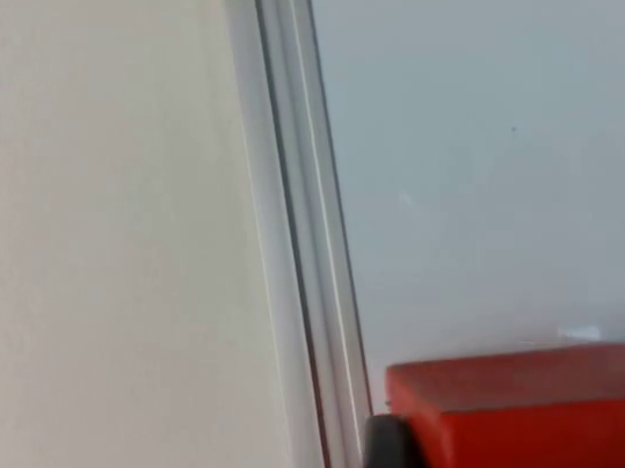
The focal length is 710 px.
What's the depth to the surface at 558,241?
Answer:
About 6.6 inches
what is distance of the surface at 304,14 to the camera
Answer:
About 6.6 inches
Along the viewing direction, how far away is the surface at 19,251?
Answer:
About 6.4 inches
I need the actual distance from the surface at 304,14 to the surface at 558,241, not the on-screen one.
Answer:
About 3.1 inches
Could you work out the distance between the surface at 122,176 and the surface at 19,251?
Answer:
About 1.1 inches
Quick check: how far is the surface at 298,52 from the surface at 7,162?
Answer:
About 2.8 inches
